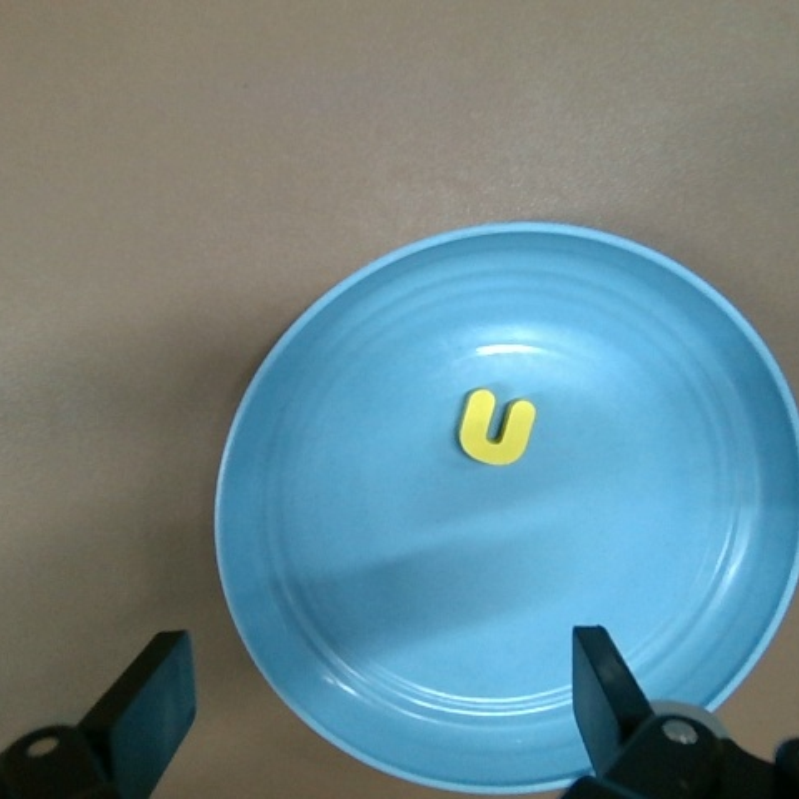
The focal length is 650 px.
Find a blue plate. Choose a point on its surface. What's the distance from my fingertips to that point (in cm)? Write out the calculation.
Where the fingertips would meet: at (383, 636), depth ≈ 16.4 cm
Blue plate: at (410, 581), depth ≈ 23.3 cm
Forward = object depth - fingertip depth = 23.3 - 16.4 = 6.9 cm
Right of the fingertips ≈ 0.5 cm
Down from the fingertips ≈ 0.5 cm
Distance = √(forward² + right² + down²) = √(6.9² + 0.5² + 0.5²) = 6.9 cm
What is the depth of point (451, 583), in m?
0.235
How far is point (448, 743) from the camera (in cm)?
23.5
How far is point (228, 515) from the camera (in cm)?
20.6
